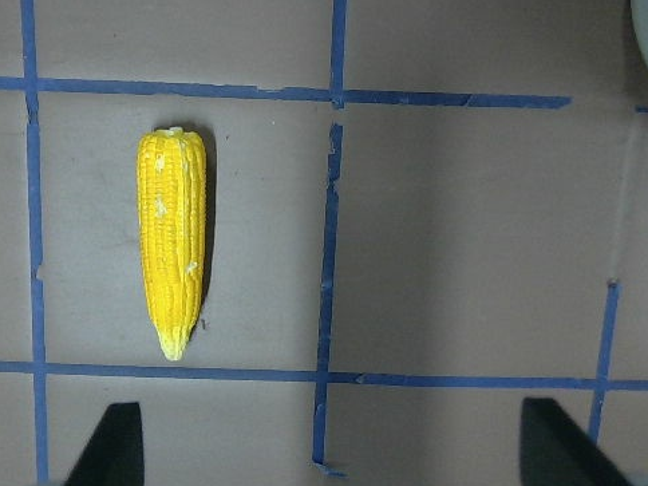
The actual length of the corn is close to eighteen centimetres.
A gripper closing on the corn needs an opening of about five centimetres.
